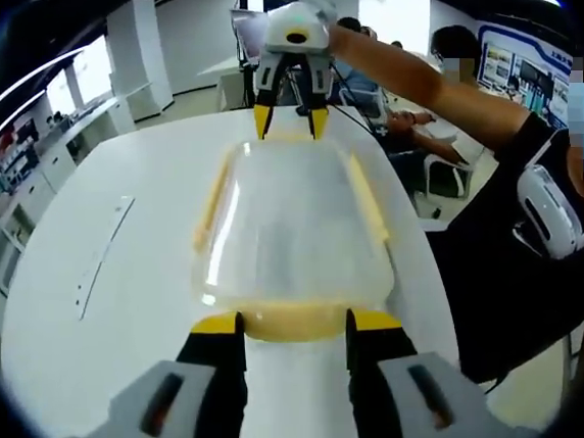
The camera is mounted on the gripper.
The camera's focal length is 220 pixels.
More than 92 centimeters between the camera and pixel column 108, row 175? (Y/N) N
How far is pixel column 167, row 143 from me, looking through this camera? ~21.9 inches
